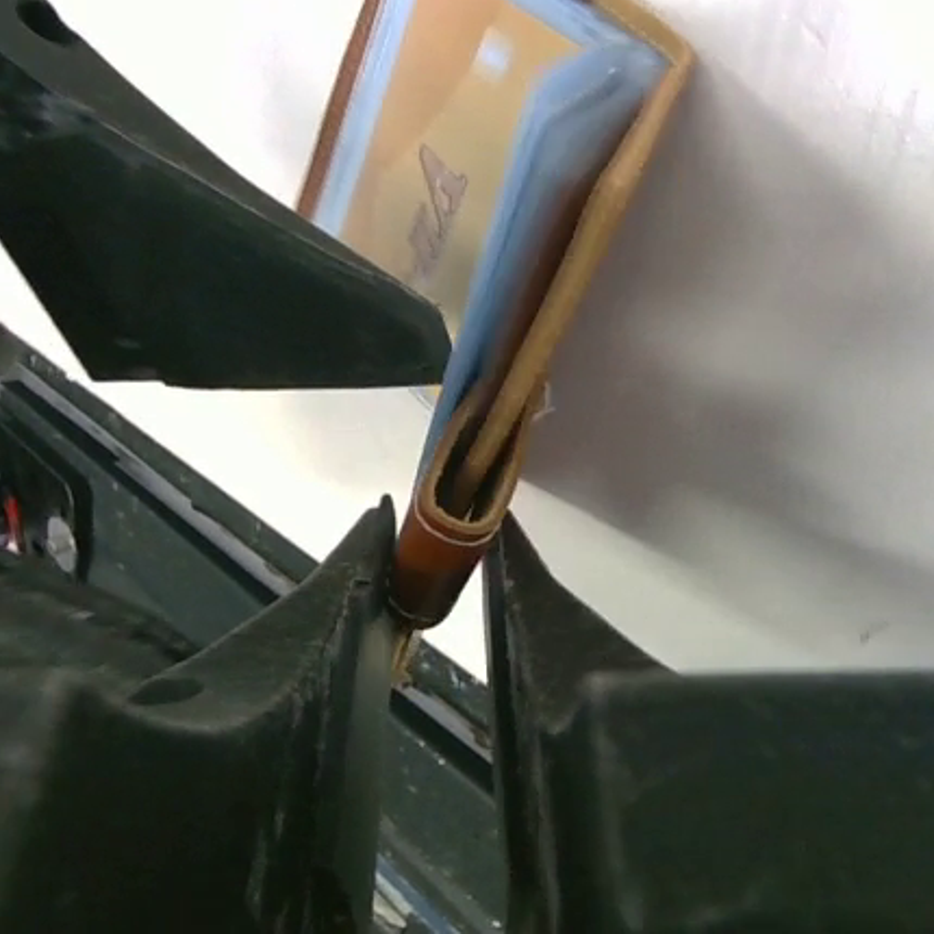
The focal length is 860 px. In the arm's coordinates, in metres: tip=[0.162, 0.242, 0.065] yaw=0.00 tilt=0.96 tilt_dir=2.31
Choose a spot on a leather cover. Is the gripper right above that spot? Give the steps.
Leather cover: pixel (472, 476)
Going straight down, the gripper lands at: (612, 469)
Offset right in the picture: about 0.017 m (measured parallel to the ground, though from here the point appears left of the landing spot)
Offset up in the picture: about 0.015 m
Picture right, in the arm's axes = (cos(yaw), sin(yaw)) = (cos(0.00), sin(0.00)) = (1.000, 0.000)
Picture up, in the arm's axes = (-sin(yaw), cos(yaw)) = (0.000, 1.000)
Move = offset right * picture right + offset up * picture up = 0.017 * (1.000, 0.000) + 0.015 * (0.000, 1.000) = (0.017, 0.015) m
New position = tip + move = (0.162, 0.242) + (0.017, 0.015) = (0.179, 0.257) m
Length of the move = sqrt(0.017^2 + 0.015^2) = 0.023 m
Lined up (within 0.02 m)? 0.023 >= 0.02, so no
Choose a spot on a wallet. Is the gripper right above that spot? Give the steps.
Wallet: pixel (509, 85)
Going straight down, the gripper lands at: (612, 469)
Offset right in the picture: about -0.021 m
Offset up in the picture: about 0.080 m
Picture right, in the arm's axes = (cos(yaw), sin(yaw)) = (cos(0.00), sin(0.00)) = (1.000, 0.000)
Picture up, in the arm's axes = (-sin(yaw), cos(yaw)) = (0.000, 1.000)
Move = offset right * picture right + offset up * picture up = -0.021 * (1.000, 0.000) + 0.080 * (0.000, 1.000) = (-0.021, 0.080) m
New position = tip + move = (0.162, 0.242) + (-0.021, 0.080) = (0.141, 0.322) m
Length of the move = sqrt((-0.021)^2 + 0.080^2) = 0.083 m
Lined up (within 0.02 m)? 0.083 >= 0.02, so no
